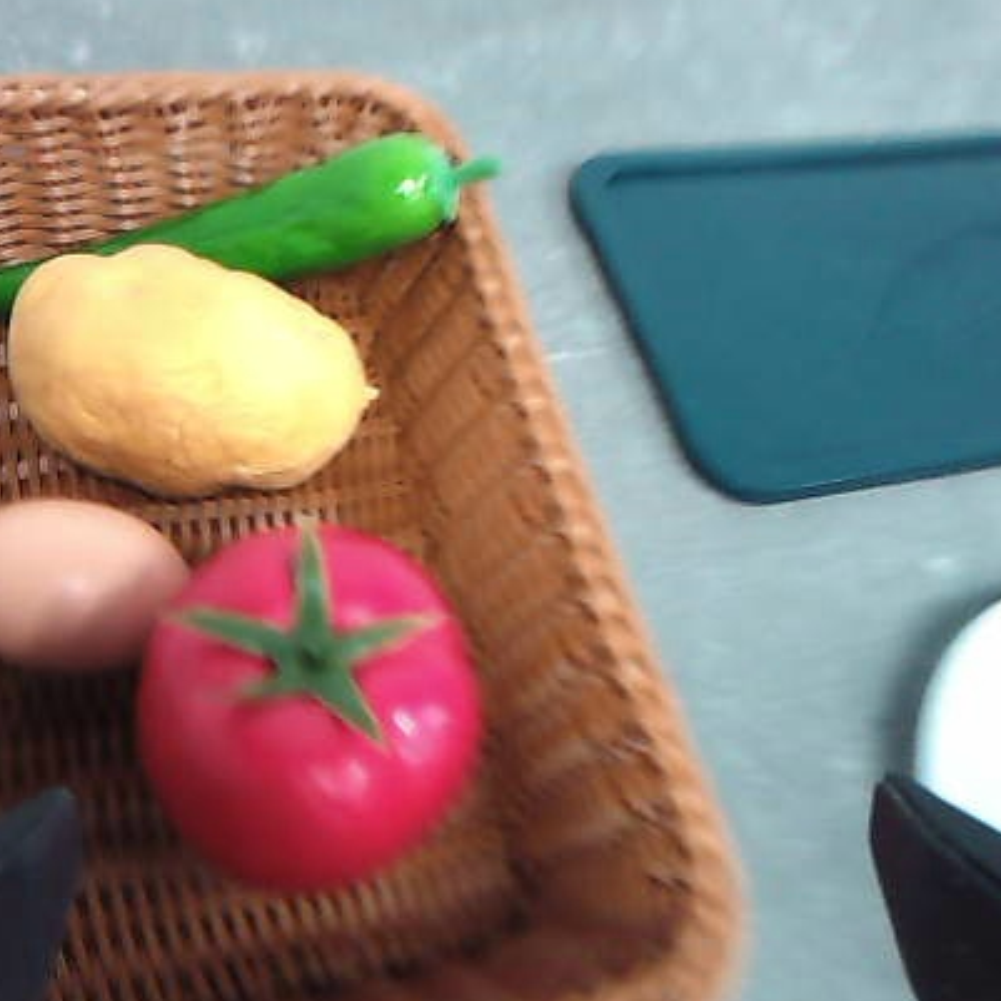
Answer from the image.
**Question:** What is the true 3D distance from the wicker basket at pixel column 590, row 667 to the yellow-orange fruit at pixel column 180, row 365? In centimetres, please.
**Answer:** Somewhere around 13 cm.

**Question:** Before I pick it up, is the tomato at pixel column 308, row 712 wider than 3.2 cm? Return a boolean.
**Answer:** true

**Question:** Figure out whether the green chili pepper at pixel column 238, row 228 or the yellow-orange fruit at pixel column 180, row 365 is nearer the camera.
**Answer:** The yellow-orange fruit is closest.

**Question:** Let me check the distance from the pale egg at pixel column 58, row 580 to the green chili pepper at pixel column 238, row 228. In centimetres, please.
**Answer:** Just about 12 cm.

